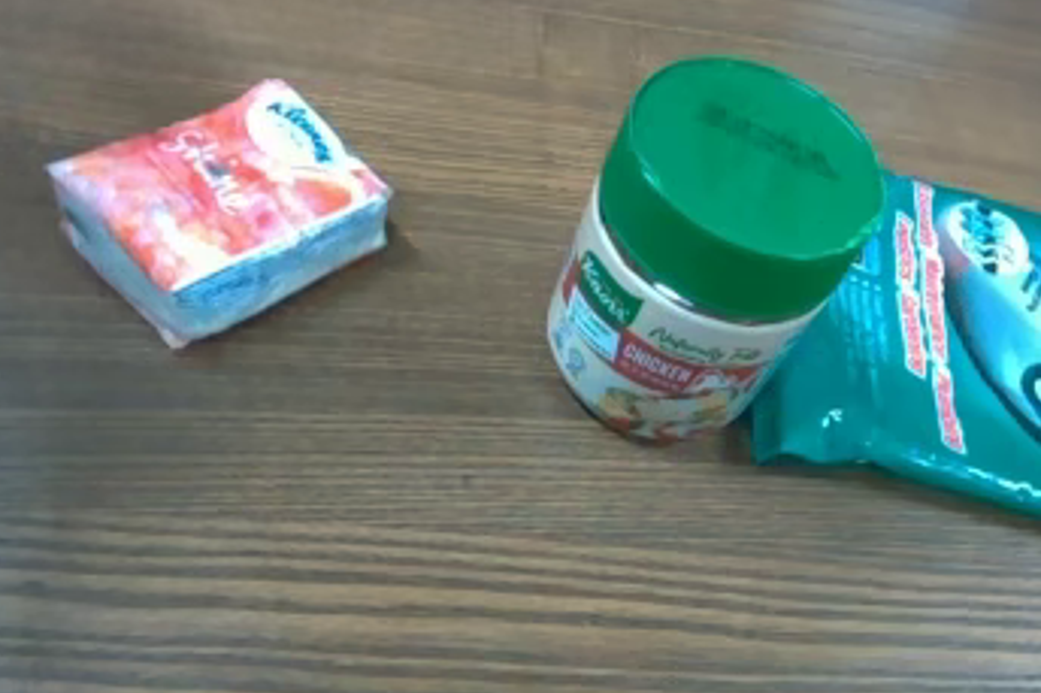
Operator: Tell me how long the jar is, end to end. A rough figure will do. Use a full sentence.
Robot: Tip to tip, the jar measures about 101 millimeters.
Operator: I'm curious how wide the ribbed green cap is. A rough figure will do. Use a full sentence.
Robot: The estimated width of the ribbed green cap is 61 millimeters.
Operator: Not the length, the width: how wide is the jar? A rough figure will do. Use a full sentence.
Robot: From the image, the width of the jar is estimated at 60 millimeters.
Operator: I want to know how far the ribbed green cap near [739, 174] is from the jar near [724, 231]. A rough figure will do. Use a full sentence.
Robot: In the real scene, the ribbed green cap near [739, 174] and the jar near [724, 231] are separated by 19 millimeters, point to point.
